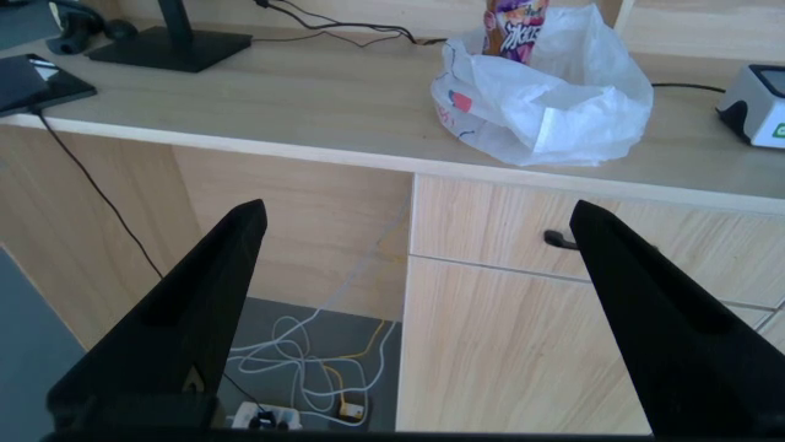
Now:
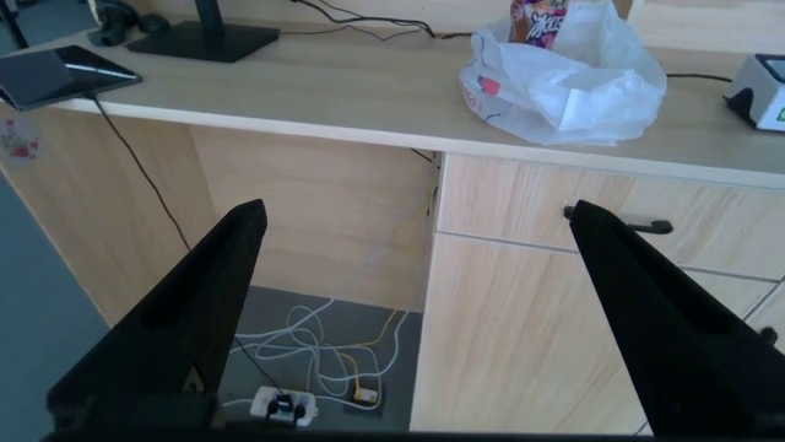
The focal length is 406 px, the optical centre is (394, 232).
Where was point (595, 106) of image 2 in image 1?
[572, 126]
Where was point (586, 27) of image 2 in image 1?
[572, 35]
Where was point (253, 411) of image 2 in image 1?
[234, 428]
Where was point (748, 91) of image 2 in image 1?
[742, 104]
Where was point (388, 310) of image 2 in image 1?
[376, 320]
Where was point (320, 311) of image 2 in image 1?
[307, 322]
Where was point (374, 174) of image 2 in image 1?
[358, 184]
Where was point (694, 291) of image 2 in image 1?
on the gripper
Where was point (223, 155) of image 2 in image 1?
[203, 164]
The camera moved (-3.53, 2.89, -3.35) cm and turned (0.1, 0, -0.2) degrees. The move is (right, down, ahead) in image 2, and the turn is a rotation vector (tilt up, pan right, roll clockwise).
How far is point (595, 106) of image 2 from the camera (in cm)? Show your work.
Match in image 1: (572, 126)
Lens distortion: small
Corrected for the turn = (572, 126) rotated by (-0.1, 0, 0.2) degrees = (572, 127)
Disparity in x = 572 - 595 = -23 px
Pixels from centre = 572 - 394 = 178 px
Depth = (focal length * move right - pixels from centre * move ahead) / disparity = (406 * (-3.53) - 178 * (-3.35)) / (-23) = (-1433.18 - (-596.3)) / (-23) = -836.88 / (-23) = 36.4 cm
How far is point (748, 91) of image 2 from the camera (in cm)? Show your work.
Match in image 1: (742, 104)
Lens distortion: small
Corrected for the turn = (742, 104) rotated by (-0.1, 0, 0.2) degrees = (742, 106)
Disparity in y = 106 - 91 = 15 px
Pixels from centre = 106 - 232 = -126 px
Depth = (focal length * move down - pixels from centre * move ahead) / disparity = (406 * 2.89 - (-126) * (-3.35)) / 15 = (1173.34 - 422.1) / 15 = 751.24 / 15 = 50.1 cm
